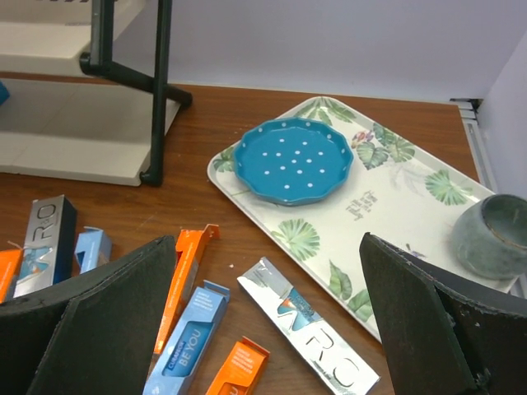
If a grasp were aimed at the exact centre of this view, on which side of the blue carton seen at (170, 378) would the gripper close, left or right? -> right
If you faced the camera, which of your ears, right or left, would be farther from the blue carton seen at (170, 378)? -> left
